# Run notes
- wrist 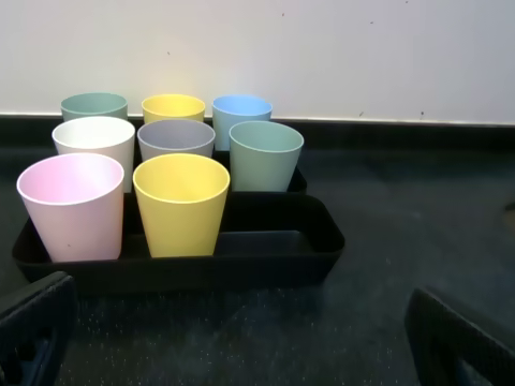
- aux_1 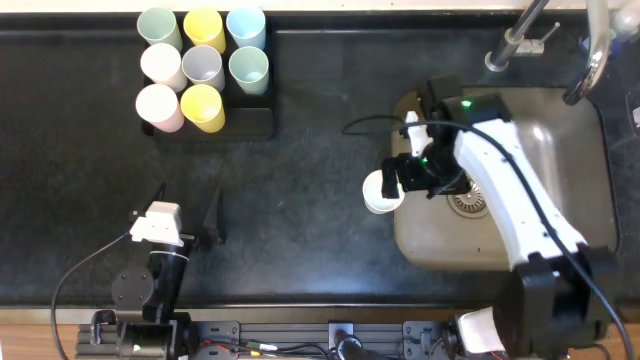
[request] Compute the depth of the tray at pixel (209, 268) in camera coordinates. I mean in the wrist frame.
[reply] Somewhere near 288 millimetres.
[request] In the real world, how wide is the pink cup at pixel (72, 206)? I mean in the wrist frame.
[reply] Around 70 millimetres, I'd say.
